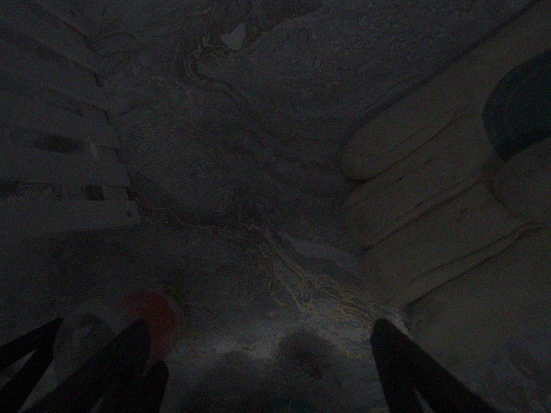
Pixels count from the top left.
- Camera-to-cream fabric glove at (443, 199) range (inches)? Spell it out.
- Six inches.
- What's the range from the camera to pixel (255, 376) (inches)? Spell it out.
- Seven inches.
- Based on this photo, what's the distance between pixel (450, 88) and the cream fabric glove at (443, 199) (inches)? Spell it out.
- Two inches.
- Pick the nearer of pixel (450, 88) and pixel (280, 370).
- Pixel (450, 88).
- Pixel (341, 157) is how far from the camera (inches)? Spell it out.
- Six inches.
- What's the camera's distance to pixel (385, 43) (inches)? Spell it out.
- Six inches.
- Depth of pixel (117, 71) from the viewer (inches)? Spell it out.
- Eight inches.
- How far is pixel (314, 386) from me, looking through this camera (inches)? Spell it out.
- Seven inches.
